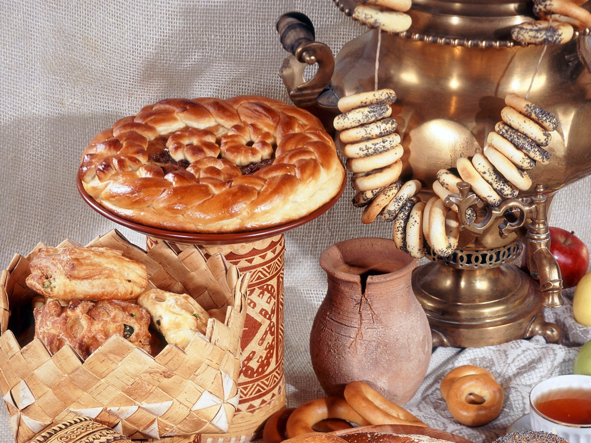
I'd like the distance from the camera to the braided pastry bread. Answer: 1130 mm.
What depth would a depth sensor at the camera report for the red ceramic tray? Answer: 1072 mm.
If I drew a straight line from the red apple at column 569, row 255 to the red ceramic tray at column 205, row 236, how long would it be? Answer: 547 mm.
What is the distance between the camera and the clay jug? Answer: 1175 mm.
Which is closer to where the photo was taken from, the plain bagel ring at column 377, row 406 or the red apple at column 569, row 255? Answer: The plain bagel ring.
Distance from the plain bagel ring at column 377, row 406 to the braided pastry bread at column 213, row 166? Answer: 283 mm.
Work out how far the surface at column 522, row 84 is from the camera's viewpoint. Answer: 1171 mm.
